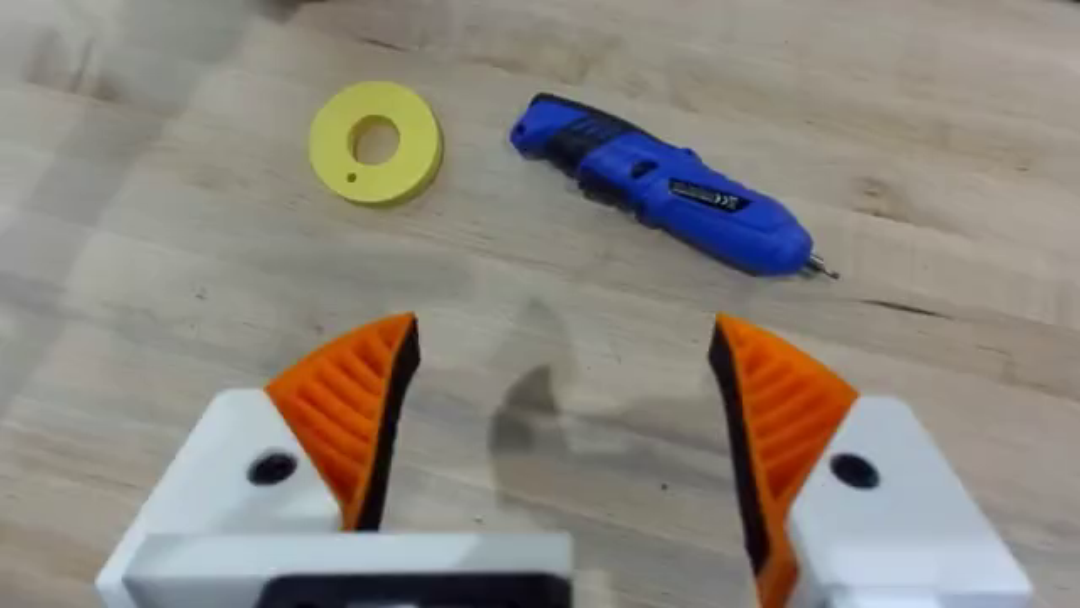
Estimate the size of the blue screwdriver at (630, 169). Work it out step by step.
Physical size ≈ 22.3 cm
Opposite edges: (522, 118), (823, 260)
Size in pixels = √((823 - 522)² + (260 - 118)²) = 333 px
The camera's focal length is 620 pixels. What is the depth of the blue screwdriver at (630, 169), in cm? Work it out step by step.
Depth = focal length · physical size / size in pixels = 620 · 22.3 / 333 = 41.5 cm
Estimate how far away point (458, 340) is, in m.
0.42
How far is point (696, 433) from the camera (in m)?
0.40
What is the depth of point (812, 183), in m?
0.43
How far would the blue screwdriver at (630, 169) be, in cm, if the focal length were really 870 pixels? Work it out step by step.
Depth = focal length · physical size / size in pixels = 870 · 22.3 / 333 = 58.3 cm
